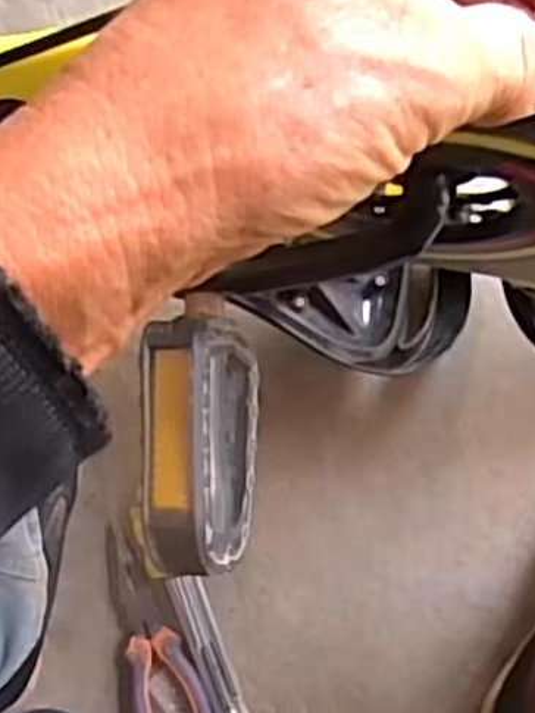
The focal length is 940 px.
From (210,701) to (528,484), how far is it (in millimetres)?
291

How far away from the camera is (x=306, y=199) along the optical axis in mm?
178

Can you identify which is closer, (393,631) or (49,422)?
(49,422)

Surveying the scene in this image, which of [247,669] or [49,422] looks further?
[247,669]

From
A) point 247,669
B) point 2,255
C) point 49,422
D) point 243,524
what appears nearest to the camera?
point 2,255

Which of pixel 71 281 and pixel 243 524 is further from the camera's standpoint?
pixel 243 524

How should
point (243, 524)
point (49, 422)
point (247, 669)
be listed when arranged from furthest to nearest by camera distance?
1. point (247, 669)
2. point (243, 524)
3. point (49, 422)

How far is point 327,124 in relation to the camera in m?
0.17

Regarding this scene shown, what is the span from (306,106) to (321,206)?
0.75 inches

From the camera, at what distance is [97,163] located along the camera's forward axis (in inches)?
6.47

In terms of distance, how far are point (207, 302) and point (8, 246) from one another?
0.514 ft

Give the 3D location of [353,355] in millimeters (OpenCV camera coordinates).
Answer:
(58, 0, 641)

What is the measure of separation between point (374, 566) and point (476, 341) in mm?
185

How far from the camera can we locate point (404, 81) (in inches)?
6.98

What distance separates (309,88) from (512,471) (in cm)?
59.1

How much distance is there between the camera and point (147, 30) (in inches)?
6.78

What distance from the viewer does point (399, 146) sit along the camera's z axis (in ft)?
0.60

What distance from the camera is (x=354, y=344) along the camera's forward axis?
0.64 m

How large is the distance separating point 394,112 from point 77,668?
22.95 inches

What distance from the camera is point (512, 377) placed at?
72.0cm

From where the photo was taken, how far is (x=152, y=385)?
0.30m

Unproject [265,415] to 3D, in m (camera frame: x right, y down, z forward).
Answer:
(-0.002, 0.044, 0.692)

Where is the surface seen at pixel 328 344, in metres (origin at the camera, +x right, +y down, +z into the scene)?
(0.040, -0.007, 0.628)
